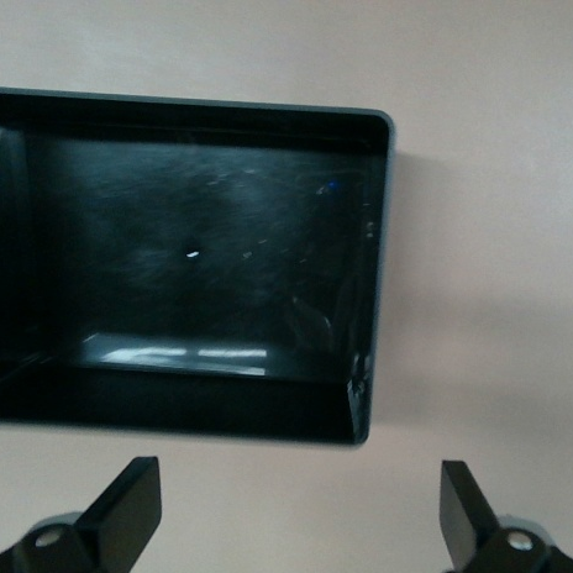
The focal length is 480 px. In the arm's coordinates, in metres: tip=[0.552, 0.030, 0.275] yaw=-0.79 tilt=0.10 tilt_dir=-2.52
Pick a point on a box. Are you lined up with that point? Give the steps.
Box: pixel (158, 264)
Spot straight below the gripper: (326, 298)
Offset right in the picture ≈ -0.150 m
Offset up in the picture ≈ 0.032 m
Picture right, in the arm's axes = (cos(yaw), sin(yaw)) = (cos(-0.79), sin(-0.79)) = (0.704, -0.710)
Picture up, in the arm's axes = (-sin(yaw), cos(yaw)) = (0.710, 0.704)
Move = offset right × picture right + offset up × picture up = -0.150 × (0.704, -0.710) + 0.032 × (0.710, 0.704) = (-0.083, 0.129) m
Target = tip + move = (0.552, 0.030) + (-0.083, 0.129) = (0.469, 0.159) m
Length of the move = √((-0.083)² + 0.129²) = 0.153 m
Lined up (within 0.02 m)? 0.153 ≥ 0.02, so no
